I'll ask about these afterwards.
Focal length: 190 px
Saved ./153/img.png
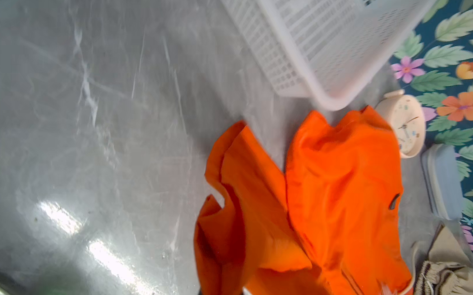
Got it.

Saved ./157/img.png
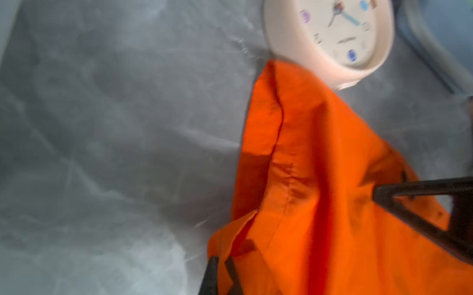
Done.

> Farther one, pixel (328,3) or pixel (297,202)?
The more distant is pixel (328,3).
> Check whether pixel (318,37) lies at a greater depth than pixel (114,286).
yes
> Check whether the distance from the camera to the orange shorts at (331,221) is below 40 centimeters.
yes
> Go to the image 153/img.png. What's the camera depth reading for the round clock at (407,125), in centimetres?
44.1 centimeters or so.
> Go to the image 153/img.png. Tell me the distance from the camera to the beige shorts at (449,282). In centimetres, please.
Estimated at 48.5 centimeters.
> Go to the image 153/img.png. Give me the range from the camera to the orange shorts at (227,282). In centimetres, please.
About 7.2 centimeters from the camera.
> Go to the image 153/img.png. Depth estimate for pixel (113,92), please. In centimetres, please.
Roughly 22.5 centimeters.
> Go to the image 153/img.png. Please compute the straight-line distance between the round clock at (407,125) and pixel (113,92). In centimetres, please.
Approximately 55.2 centimeters.
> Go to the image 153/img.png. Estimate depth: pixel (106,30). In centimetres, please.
Somewhere near 22.6 centimeters.
